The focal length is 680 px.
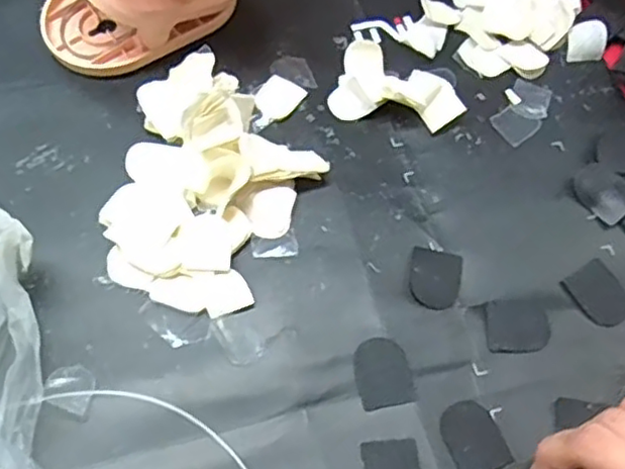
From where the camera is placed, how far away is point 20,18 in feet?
1.387

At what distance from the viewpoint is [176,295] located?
0.347 metres

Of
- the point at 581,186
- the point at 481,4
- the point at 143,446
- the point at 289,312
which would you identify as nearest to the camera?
the point at 143,446

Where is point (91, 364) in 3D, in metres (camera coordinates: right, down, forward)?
(-0.110, 0.064, 0.333)

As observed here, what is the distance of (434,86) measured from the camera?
0.407 m

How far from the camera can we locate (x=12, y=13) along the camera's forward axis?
42.4 centimetres

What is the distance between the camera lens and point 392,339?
0.351m

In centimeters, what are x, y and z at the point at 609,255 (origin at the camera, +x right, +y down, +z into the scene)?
(16.6, 1.2, 38.3)

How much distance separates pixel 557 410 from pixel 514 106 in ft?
0.612

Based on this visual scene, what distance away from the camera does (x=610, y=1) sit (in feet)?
1.505

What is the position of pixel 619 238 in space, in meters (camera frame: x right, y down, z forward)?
(0.174, 0.002, 0.388)

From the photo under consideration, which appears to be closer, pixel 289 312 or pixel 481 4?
pixel 289 312

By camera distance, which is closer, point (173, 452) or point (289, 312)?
point (173, 452)

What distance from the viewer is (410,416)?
1.102 ft

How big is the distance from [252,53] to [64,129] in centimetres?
12.3

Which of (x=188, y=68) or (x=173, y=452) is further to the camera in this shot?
(x=188, y=68)

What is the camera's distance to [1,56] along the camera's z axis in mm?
409

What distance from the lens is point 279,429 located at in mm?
329

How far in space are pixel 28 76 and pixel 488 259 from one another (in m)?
0.292

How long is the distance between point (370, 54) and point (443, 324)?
174mm

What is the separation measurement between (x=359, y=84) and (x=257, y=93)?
63 millimetres

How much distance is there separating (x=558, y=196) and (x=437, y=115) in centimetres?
8.5

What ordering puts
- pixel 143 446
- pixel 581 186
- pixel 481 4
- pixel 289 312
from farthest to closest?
1. pixel 481 4
2. pixel 581 186
3. pixel 289 312
4. pixel 143 446
